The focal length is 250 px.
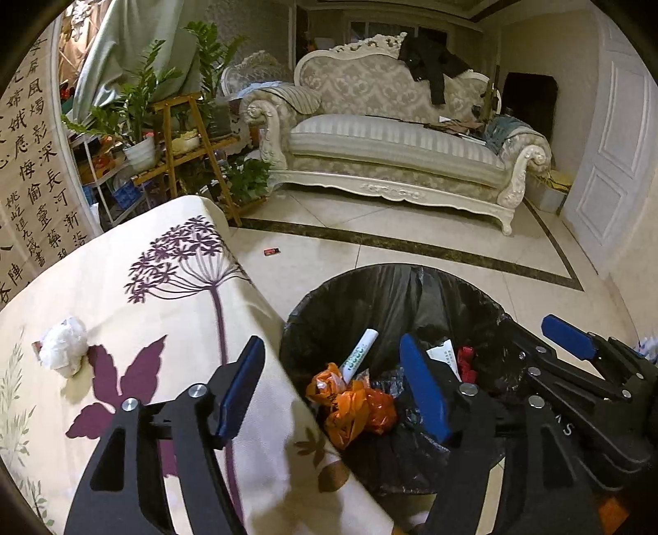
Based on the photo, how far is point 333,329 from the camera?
1.047 feet

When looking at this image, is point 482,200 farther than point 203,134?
Yes

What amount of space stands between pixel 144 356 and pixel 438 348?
0.961ft

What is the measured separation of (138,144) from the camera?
0.707 meters

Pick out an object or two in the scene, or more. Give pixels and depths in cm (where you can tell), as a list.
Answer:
- crumpled white tissue [64,346]
- orange plastic bag [350,405]: 20.9 cm
- cream tablecloth [136,296]: 17.4 cm
- trash bin [411,275]: 32.1 cm

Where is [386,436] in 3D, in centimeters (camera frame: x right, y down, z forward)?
(5.5, 16.3, 21.5)

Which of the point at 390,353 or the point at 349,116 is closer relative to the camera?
the point at 390,353

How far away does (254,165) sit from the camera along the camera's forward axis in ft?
4.170

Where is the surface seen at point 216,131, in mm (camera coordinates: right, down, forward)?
(-554, -697, 970)

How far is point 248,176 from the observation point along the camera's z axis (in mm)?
1239

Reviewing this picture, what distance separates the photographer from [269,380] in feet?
0.442

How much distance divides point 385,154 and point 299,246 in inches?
26.57

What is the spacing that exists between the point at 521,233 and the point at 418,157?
97.0 cm

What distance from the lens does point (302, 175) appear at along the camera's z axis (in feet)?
4.697

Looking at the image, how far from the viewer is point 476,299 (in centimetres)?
29.1

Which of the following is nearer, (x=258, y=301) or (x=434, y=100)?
(x=258, y=301)

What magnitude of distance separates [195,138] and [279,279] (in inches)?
30.19

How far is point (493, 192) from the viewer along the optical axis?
122.7 cm
